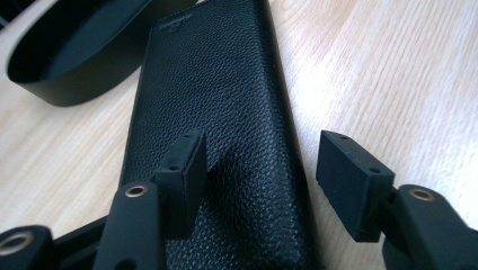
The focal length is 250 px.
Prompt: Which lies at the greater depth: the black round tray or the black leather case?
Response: black round tray

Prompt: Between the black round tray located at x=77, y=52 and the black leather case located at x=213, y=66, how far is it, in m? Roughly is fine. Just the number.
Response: 0.20

